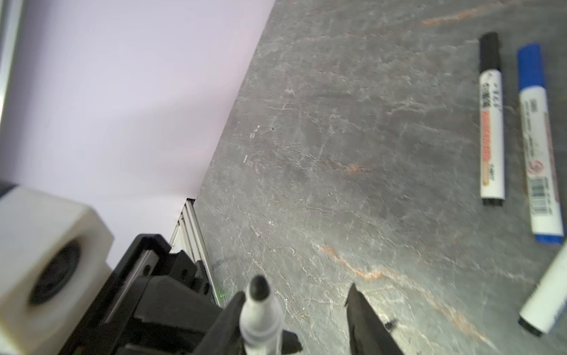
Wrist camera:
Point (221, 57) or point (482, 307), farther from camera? point (221, 57)
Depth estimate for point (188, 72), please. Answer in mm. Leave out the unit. 552
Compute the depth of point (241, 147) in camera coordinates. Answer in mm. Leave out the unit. 517
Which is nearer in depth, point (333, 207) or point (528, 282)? point (528, 282)
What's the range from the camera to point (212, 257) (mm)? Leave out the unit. 528
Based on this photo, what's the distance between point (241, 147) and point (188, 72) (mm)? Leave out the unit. 214
